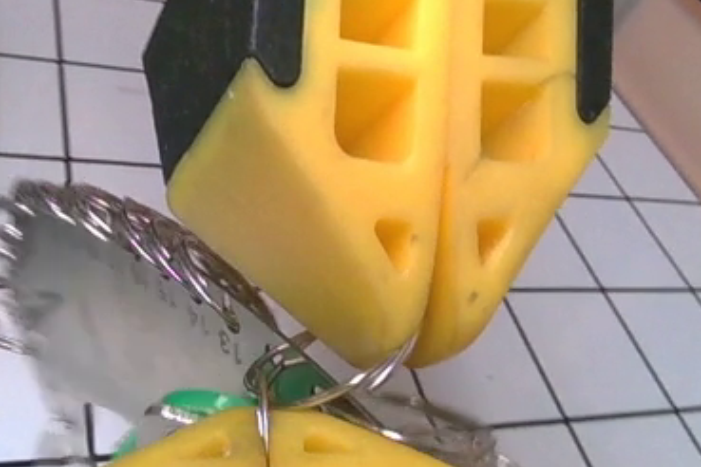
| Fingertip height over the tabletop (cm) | 27 |
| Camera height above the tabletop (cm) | 35 |
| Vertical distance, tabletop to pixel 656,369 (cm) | 0 |
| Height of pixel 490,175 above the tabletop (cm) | 30 |
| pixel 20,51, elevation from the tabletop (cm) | 0 |
